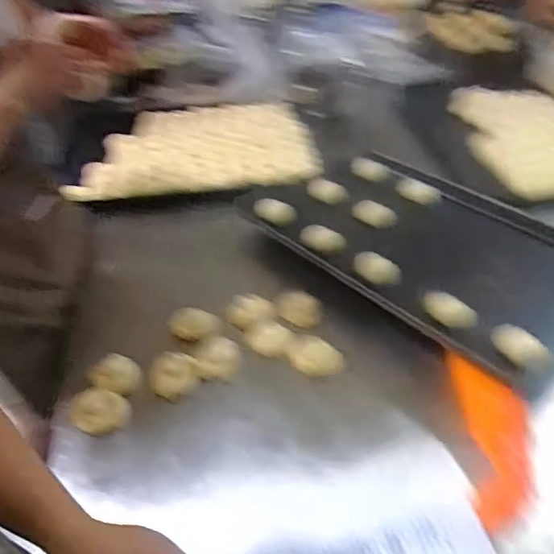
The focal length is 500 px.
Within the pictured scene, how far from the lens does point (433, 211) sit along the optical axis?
1002mm

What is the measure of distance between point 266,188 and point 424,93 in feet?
2.206

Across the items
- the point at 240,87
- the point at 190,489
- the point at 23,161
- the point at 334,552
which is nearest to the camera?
the point at 334,552

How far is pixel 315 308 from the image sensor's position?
0.782m

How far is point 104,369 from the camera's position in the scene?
693mm

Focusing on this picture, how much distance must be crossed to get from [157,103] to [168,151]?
0.246 m

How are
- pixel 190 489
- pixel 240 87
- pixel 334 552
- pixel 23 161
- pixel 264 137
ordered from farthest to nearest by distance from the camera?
pixel 240 87, pixel 264 137, pixel 23 161, pixel 190 489, pixel 334 552

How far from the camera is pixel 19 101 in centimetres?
66.5

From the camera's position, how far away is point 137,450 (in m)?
0.638

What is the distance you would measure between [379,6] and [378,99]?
79.1cm

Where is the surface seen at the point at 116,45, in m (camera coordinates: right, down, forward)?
(-0.365, -0.526, 1.136)

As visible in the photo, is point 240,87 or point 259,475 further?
point 240,87

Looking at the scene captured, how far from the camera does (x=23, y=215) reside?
0.697 metres

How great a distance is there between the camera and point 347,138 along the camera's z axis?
127.5cm

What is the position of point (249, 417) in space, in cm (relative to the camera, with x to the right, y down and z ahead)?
(-3.7, 18.7, 66.6)

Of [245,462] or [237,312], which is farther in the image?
[237,312]

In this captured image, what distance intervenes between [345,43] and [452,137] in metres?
0.422

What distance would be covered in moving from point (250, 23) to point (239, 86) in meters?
0.308

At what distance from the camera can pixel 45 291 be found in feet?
2.541

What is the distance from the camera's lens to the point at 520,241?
938 mm

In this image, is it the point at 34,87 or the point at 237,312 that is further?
the point at 237,312

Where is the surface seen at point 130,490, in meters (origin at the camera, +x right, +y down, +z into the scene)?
(-0.182, 0.266, 0.621)

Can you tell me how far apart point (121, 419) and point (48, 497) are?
9.76 inches
